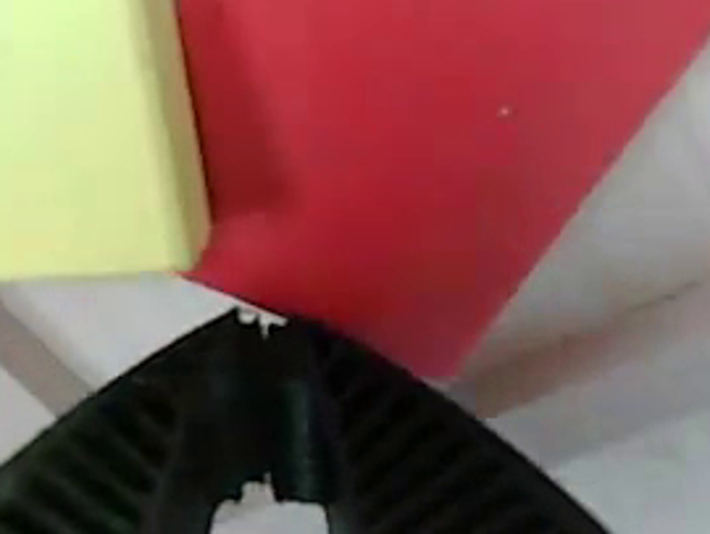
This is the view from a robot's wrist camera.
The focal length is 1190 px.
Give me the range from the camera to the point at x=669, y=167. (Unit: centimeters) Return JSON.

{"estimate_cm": 11.5}

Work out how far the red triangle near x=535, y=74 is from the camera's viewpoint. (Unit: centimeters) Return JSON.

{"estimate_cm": 10.5}

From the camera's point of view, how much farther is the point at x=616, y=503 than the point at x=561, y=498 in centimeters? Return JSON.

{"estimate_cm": 4.6}

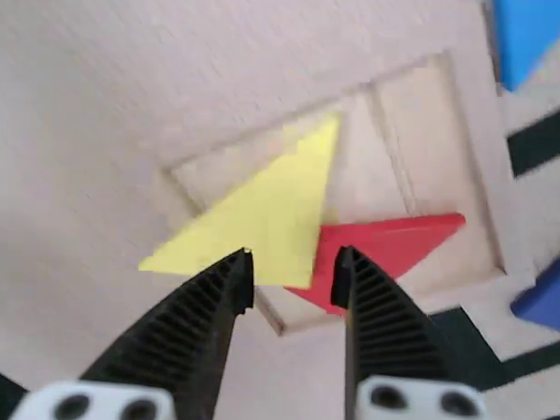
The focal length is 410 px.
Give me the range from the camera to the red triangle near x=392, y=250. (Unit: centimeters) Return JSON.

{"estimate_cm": 16.4}

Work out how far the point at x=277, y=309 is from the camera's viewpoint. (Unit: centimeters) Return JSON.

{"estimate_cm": 19.2}

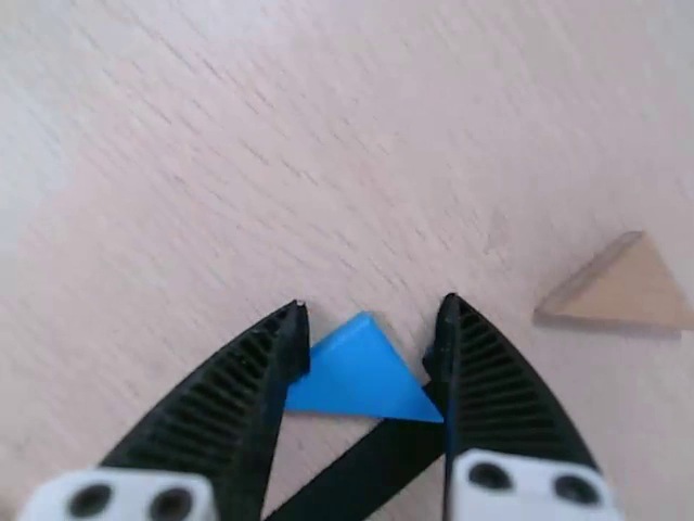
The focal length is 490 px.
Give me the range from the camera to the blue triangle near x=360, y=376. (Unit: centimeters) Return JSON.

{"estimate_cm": 12.1}

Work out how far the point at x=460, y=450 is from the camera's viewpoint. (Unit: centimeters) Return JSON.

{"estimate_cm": 8.2}

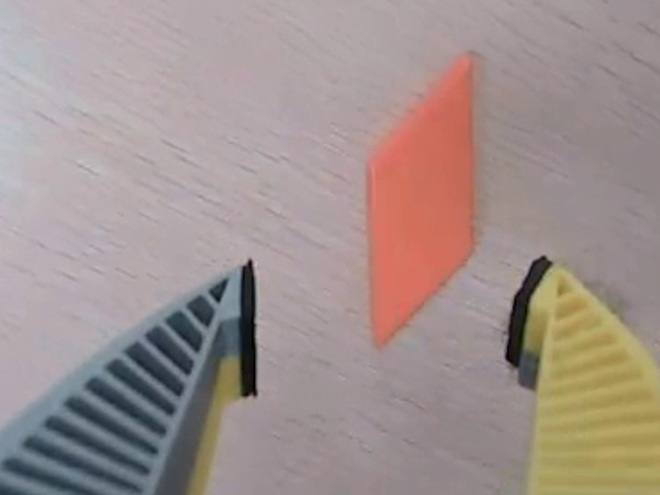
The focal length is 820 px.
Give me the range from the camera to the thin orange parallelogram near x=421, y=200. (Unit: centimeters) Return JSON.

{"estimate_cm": 19.6}

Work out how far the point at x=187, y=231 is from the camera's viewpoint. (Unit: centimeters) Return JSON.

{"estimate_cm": 20.1}

